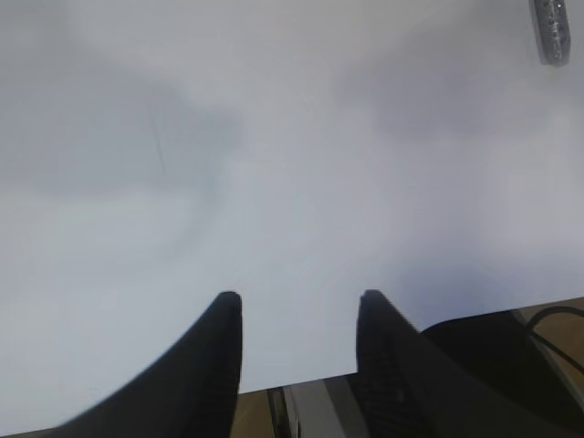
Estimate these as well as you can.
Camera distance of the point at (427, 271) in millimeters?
Estimated at 285 mm.
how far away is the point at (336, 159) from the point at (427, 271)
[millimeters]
Roughly 93 mm in a straight line.
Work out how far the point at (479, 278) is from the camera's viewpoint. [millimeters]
290 mm, roughly.
